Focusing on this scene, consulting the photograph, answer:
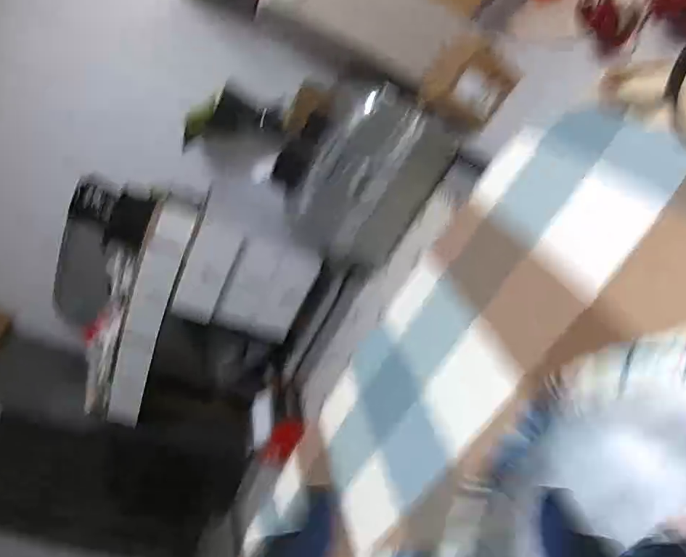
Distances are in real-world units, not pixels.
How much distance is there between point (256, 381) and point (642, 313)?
1.73 m

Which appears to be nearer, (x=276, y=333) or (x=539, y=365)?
(x=539, y=365)

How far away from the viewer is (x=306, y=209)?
4.012 ft

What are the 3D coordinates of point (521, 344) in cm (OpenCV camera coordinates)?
(10.0, 3.6, 23.6)

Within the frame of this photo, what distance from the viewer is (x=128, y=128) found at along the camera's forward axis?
1584 mm

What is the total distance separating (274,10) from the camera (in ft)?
3.85

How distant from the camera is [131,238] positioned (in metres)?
1.45

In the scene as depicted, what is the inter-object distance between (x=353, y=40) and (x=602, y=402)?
1.28 metres

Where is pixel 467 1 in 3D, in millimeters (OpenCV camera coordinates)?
(416, -1156, 1523)

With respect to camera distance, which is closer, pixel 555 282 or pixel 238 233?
pixel 555 282

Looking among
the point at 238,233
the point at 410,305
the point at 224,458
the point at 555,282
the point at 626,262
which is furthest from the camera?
the point at 224,458

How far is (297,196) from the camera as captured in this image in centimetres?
129.1

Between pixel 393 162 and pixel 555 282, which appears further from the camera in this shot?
pixel 393 162

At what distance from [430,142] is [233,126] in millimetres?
739

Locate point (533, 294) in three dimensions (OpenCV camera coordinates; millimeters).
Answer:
(109, 7, 243)

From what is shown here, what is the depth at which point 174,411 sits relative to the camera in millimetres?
1861

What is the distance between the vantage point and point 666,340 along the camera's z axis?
6.15 inches

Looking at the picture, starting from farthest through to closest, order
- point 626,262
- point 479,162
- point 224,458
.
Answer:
point 224,458 > point 479,162 > point 626,262

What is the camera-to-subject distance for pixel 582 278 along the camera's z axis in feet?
0.70

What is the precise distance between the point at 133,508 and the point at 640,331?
2.38 meters

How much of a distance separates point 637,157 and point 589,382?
5.34 inches

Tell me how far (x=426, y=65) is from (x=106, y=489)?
219.4cm

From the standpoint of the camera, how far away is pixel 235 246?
146.7cm
